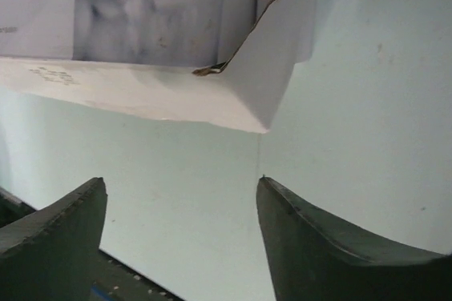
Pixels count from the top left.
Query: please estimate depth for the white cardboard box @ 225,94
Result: 14.4 cm
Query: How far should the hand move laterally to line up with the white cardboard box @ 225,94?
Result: 1.8 cm to the right
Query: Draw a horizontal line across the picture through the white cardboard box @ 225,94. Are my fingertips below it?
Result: yes
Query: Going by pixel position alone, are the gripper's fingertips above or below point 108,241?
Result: above
